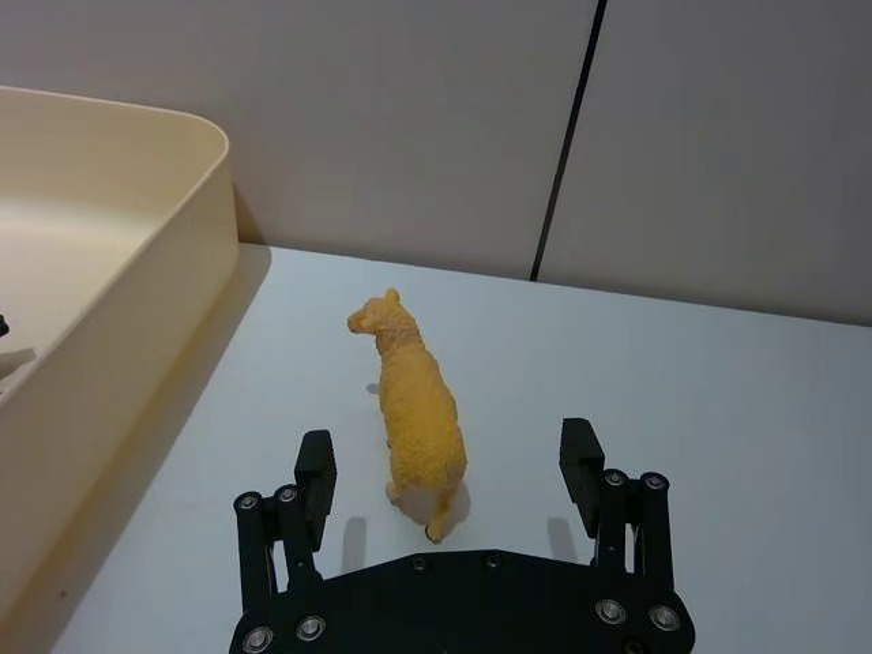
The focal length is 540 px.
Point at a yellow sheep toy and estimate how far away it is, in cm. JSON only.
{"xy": [416, 416], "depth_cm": 19.4}
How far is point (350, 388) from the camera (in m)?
0.270
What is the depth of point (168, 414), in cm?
24.6
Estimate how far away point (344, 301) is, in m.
0.314
